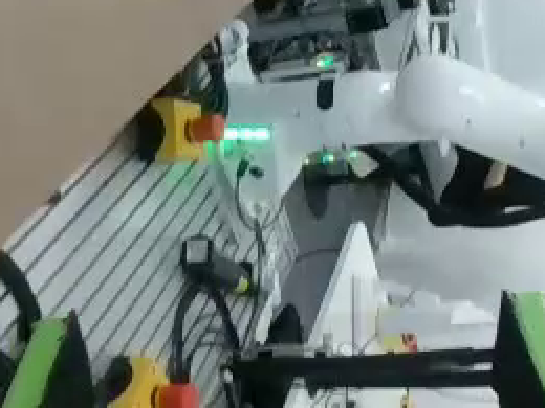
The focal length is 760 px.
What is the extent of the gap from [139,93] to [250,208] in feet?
1.68

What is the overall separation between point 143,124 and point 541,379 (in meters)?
0.88

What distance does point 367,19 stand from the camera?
2.81 m

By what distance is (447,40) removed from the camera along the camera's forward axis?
2915mm

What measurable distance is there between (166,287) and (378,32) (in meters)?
2.07

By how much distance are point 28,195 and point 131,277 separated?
0.39 m

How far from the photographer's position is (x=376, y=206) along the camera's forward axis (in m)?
4.50

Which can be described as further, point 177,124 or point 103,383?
point 177,124

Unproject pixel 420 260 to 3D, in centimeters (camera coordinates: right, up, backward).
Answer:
(81.2, -32.0, -413.7)

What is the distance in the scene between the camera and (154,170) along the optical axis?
98.8cm

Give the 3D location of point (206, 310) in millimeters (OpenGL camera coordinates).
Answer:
(-95, -156, -1094)

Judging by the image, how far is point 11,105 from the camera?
53.3 centimetres

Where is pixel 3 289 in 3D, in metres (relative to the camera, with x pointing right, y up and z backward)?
(-0.260, -0.087, -0.705)

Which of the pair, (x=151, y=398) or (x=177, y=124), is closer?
(x=151, y=398)

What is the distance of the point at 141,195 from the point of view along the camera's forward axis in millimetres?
957

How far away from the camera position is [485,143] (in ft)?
3.30

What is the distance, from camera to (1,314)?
2.290 feet

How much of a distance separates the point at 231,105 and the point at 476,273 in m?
3.03

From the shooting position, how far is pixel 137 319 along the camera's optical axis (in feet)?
3.05

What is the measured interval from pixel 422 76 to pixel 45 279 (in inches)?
22.05
